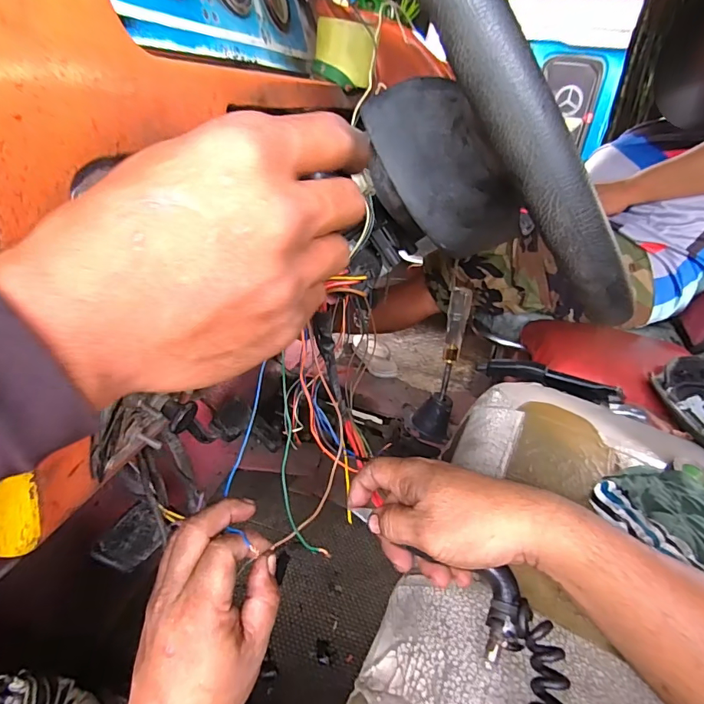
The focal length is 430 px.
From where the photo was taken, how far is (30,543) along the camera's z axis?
10.61 inches

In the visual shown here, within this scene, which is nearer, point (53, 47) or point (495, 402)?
point (53, 47)

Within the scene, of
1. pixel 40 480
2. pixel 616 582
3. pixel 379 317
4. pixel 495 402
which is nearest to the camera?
pixel 40 480

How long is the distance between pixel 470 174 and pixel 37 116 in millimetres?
218

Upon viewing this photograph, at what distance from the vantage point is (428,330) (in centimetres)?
150.2

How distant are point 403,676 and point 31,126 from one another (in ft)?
1.250

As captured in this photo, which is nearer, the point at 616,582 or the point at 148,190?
the point at 148,190

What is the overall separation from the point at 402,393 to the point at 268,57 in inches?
35.48

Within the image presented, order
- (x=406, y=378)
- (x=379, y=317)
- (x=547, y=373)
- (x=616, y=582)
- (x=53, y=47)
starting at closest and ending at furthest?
(x=53, y=47) < (x=616, y=582) < (x=547, y=373) < (x=379, y=317) < (x=406, y=378)

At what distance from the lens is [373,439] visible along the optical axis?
104.7 cm

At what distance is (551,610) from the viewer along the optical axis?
33.7cm

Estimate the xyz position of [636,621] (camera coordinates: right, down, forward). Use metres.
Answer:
(0.174, 0.165, 0.264)

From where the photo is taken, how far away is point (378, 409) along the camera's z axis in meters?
1.117

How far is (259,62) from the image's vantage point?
14.57 inches

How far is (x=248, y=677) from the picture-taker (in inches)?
11.22

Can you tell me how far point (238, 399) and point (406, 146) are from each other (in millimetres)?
588

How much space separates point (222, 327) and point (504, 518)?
22.9cm

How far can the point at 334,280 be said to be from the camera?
1.181ft

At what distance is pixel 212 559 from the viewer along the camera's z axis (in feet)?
0.942

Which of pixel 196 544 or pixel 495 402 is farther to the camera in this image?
pixel 495 402

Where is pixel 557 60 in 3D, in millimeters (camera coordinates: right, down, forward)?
(1030, -1461, 2169)

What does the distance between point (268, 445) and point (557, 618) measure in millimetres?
617

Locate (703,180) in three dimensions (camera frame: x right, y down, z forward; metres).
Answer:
(0.575, -0.280, 0.707)
